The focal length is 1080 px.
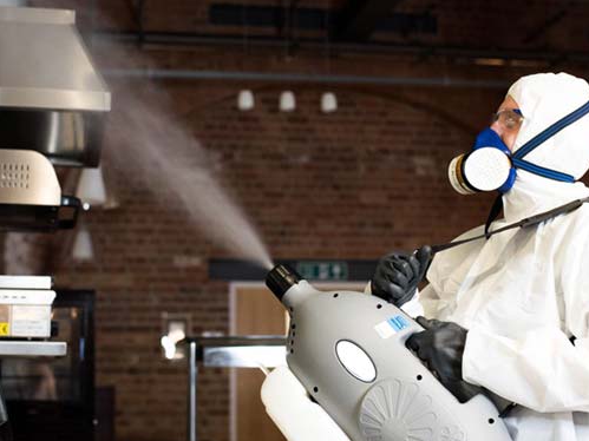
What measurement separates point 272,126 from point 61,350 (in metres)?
5.21

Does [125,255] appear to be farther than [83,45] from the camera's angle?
Yes

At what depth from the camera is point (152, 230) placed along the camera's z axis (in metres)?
8.11

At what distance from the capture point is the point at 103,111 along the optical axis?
3.50 meters

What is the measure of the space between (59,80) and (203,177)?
4758 mm

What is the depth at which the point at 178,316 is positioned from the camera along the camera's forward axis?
8062mm

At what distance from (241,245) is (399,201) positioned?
4.41 feet

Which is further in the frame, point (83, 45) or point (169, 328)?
point (169, 328)

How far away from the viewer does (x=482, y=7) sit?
342 inches

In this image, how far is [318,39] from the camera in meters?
8.19

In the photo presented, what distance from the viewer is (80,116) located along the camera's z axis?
3.62m

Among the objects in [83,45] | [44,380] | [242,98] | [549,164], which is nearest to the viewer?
[549,164]

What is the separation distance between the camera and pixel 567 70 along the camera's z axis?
8660 millimetres

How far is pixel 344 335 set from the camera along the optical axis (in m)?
1.86

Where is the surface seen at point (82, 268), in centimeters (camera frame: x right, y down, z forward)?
(-157, 35, 793)

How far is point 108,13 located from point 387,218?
2.68 meters

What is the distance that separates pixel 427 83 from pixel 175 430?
3.23 meters

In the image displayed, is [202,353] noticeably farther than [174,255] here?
No

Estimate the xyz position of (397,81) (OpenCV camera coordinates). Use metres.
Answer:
(0.79, -1.07, 8.32)

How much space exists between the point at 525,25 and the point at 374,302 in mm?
7207

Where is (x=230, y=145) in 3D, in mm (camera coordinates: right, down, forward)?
(-492, -578, 8303)

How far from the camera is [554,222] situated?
198 cm

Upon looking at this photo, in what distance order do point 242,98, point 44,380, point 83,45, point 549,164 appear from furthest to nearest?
point 242,98
point 44,380
point 83,45
point 549,164
